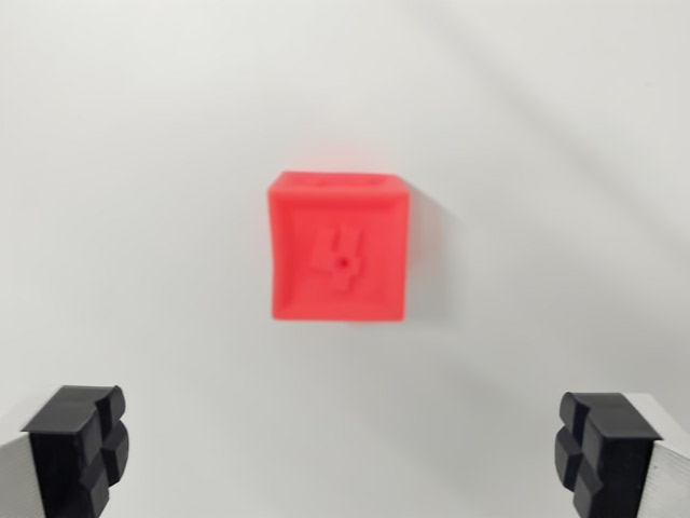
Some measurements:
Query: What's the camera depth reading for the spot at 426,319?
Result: 26.9 centimetres
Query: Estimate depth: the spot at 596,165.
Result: 24.9 centimetres
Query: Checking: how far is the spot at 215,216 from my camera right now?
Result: 25.4 centimetres
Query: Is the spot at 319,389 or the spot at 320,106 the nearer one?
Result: the spot at 320,106
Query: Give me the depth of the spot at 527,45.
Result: 23.5 centimetres
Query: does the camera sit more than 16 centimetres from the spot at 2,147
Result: yes
